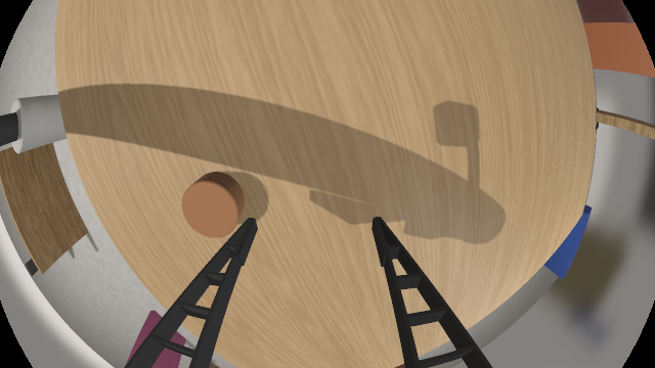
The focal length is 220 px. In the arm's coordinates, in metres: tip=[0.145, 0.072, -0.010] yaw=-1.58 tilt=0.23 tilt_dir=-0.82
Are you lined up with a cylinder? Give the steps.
Cylinder: at (213, 204)
Where the gripper would land: (306, 190)
Gap right in the picture ≈ -0.074 m
Gap up in the picture ≈ 0.003 m
Picture right, in the arm's axes = (cos(yaw), sin(yaw)) = (cos(-1.58), sin(-1.58)) = (-0.009, -1.000)
Picture up, in the arm's axes = (-sin(yaw), cos(yaw)) = (1.000, -0.009)
Move = gap right * picture right + gap up * picture up = -0.074 * (-0.009, -1.000) + 0.003 * (1.000, -0.009) = (0.004, 0.074) m
New position = tip + move = (0.145, 0.072) + (0.004, 0.074) = (0.149, 0.146) m
Length of the move = sqrt(0.004^2 + 0.074^2) = 0.074 m
Lined up (within 0.02 m)? 0.074 >= 0.02, so no
